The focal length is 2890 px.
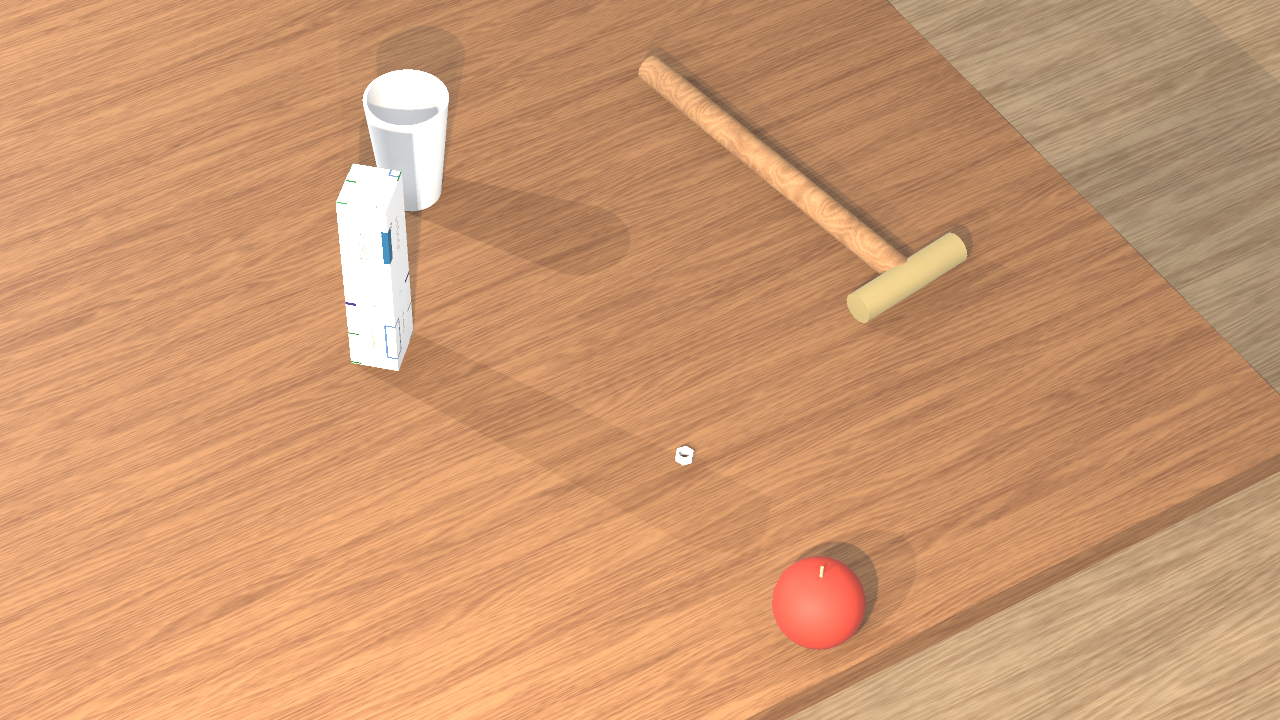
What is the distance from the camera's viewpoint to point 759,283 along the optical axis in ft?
7.79

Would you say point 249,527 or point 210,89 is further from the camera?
point 210,89

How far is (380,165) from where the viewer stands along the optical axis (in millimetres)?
2396

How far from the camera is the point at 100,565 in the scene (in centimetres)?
217.1

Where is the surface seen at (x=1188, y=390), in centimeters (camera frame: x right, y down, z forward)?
(43.7, 2.4, 230.0)

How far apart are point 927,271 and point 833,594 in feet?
1.23

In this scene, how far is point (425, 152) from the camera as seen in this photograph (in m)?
2.37

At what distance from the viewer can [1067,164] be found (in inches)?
133.59

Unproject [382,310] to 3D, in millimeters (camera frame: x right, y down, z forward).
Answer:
(-201, -39, 2255)

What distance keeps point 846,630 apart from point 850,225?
42.5 centimetres

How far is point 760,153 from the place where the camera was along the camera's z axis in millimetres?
2442

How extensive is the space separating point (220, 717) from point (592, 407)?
399 mm

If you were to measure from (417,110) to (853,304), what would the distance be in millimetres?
401

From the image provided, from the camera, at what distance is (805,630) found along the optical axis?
208.7 cm

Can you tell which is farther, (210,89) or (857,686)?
(857,686)

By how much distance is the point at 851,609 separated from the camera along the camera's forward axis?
208.8 centimetres

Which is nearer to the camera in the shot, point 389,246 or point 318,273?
point 389,246
